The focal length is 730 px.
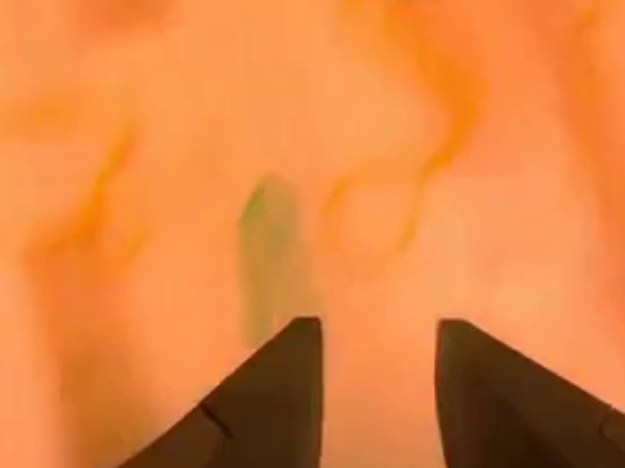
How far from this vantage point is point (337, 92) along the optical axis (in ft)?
0.989

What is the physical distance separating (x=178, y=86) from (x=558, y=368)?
0.623 feet

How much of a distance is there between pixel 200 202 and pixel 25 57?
10.2 cm

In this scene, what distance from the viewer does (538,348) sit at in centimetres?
27.8

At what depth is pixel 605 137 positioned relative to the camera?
0.292m

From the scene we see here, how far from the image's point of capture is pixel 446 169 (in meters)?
0.293

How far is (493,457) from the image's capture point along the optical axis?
3.20 inches

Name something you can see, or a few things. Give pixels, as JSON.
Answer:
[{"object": "green band", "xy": [272, 238]}]

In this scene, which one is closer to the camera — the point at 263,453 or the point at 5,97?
the point at 263,453

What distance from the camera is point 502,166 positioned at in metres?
0.292

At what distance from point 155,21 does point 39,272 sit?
0.117 m

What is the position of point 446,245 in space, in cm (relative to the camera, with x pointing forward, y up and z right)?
(28.7, -0.4, 5.3)

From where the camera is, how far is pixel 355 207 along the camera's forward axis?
292 mm

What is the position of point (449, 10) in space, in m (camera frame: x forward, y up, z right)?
(0.307, 0.095, 0.058)

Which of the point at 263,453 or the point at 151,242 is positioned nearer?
the point at 263,453

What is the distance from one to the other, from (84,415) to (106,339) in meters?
0.030

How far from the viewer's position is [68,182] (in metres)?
0.300

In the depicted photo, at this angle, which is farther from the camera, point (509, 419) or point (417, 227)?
point (417, 227)
